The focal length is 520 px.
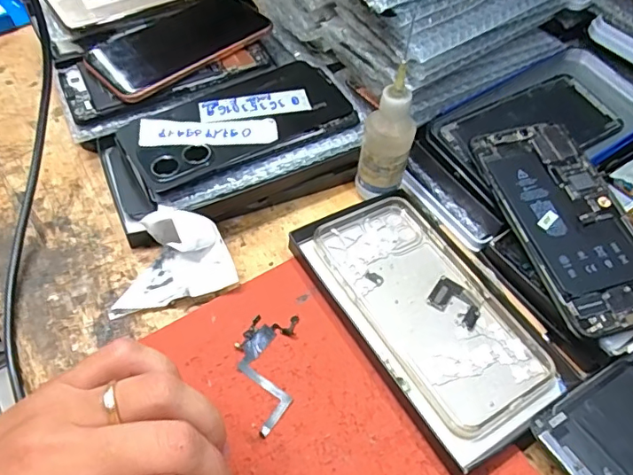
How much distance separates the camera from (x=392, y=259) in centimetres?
35.4

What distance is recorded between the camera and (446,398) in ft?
0.97

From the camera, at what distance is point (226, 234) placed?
368mm

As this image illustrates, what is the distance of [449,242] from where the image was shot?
36.2 centimetres

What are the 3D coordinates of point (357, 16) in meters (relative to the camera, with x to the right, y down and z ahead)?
(0.028, -0.151, 0.352)

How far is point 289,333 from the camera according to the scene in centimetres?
31.7

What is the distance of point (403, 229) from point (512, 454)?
0.16 meters

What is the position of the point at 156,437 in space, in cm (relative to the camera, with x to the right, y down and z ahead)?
(-5.9, 7.4, 19.0)

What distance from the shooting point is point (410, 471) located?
0.27m

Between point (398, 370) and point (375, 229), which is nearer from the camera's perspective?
point (398, 370)

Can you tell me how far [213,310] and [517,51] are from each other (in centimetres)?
30.8

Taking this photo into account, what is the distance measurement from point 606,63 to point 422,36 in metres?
0.19

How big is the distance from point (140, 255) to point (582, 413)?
0.29 meters

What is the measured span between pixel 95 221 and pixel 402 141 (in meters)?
0.22

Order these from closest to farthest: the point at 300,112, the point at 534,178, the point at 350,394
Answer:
the point at 350,394 → the point at 534,178 → the point at 300,112

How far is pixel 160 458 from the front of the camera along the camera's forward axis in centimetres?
18.7

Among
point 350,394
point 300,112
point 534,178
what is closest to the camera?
point 350,394

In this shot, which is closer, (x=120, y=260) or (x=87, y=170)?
(x=120, y=260)

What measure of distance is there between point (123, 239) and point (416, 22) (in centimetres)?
24.2

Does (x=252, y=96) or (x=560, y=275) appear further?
(x=252, y=96)

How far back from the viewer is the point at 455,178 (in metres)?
0.37

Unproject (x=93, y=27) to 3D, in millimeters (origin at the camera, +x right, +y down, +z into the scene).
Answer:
(-186, -176, 430)

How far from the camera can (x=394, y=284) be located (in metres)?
0.34
